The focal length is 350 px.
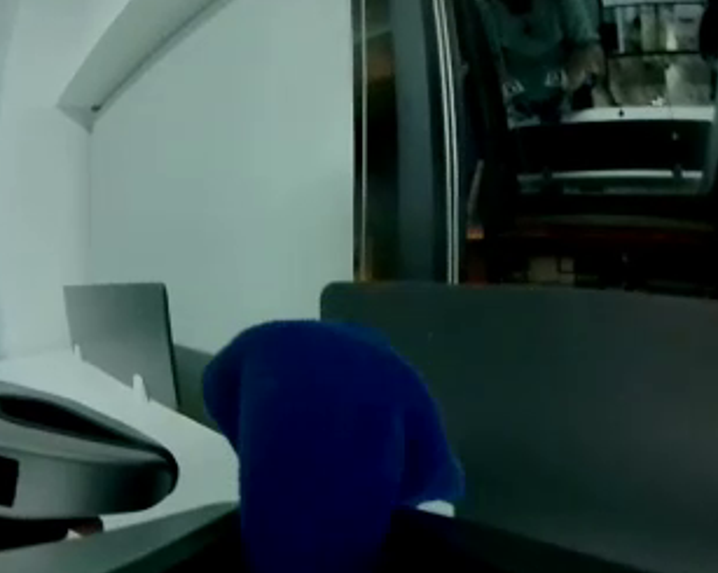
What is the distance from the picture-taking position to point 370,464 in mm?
75

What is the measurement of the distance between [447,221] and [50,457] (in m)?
0.518

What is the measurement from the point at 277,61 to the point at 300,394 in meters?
0.754

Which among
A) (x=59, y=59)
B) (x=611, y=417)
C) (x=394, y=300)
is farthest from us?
(x=59, y=59)

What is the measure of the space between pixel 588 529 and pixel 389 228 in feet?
1.709

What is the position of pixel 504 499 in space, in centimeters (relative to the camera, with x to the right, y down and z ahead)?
(12.6, 17.4, 25.6)

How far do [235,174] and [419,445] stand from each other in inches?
29.00

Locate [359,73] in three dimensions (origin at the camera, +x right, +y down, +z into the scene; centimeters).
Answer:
(0.6, -36.6, 57.0)

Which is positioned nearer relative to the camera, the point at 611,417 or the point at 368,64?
the point at 611,417

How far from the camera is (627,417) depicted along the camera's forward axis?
20.7 centimetres

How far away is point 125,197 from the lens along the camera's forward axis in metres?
1.004

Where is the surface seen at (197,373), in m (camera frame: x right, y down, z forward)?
(-0.406, 0.214, 0.809)

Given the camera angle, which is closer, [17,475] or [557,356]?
[17,475]

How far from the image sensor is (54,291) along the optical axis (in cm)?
109.2

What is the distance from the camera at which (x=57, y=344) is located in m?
1.084

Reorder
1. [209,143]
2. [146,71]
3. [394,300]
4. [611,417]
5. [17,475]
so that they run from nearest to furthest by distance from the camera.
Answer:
1. [17,475]
2. [611,417]
3. [394,300]
4. [209,143]
5. [146,71]

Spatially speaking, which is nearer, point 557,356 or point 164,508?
point 557,356

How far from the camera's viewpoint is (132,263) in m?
0.985

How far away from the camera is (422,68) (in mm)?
584

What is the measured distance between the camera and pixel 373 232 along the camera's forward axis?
605 millimetres

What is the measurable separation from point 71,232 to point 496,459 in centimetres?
158.4

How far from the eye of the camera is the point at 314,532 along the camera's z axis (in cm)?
6.8

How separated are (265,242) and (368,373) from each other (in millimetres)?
625
